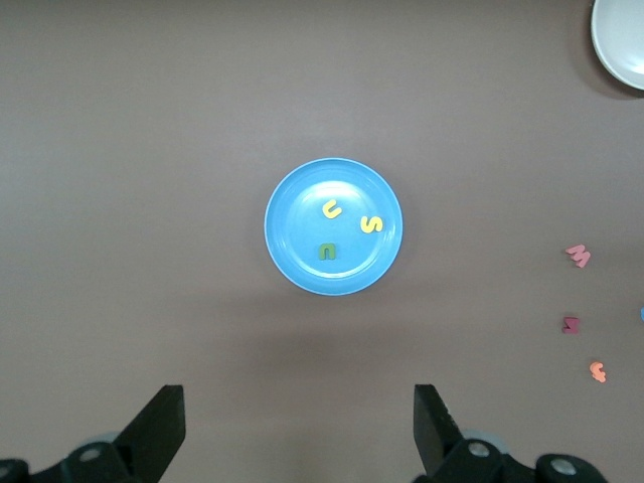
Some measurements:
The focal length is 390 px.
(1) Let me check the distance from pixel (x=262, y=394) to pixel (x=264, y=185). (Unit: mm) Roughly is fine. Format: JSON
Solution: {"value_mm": 323}
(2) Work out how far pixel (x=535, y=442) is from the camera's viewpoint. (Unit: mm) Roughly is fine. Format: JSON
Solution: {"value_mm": 617}
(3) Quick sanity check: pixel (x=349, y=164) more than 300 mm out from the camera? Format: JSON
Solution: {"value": true}
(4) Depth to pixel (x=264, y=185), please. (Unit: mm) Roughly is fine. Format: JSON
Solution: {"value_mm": 574}
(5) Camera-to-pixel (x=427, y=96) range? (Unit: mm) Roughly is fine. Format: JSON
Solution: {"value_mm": 562}
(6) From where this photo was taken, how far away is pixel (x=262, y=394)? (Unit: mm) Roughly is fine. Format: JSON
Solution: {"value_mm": 607}
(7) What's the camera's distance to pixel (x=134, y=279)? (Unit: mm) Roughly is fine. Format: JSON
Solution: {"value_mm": 588}
